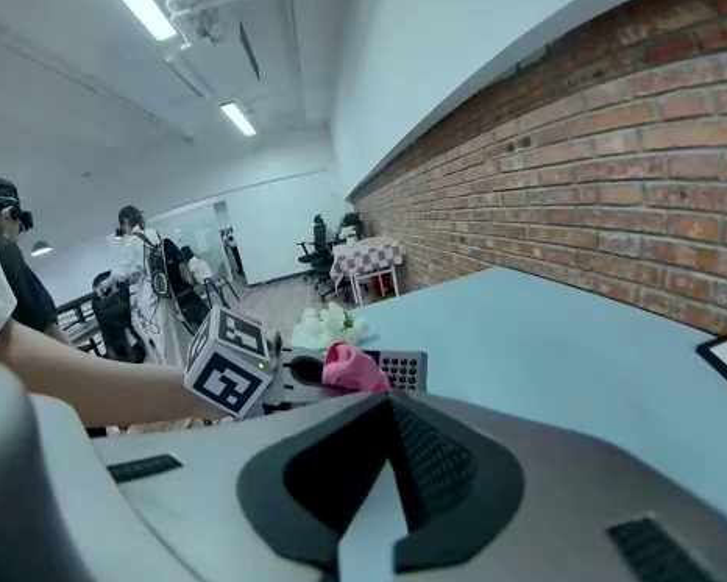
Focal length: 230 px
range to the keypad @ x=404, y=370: 0.3 metres
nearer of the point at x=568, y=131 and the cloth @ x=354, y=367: the cloth @ x=354, y=367
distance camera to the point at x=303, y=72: 2.4 metres
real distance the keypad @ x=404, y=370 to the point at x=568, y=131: 0.7 metres
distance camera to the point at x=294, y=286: 4.3 metres
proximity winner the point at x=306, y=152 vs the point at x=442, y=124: the point at x=442, y=124
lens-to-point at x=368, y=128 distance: 1.6 metres
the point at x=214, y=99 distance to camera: 2.1 metres
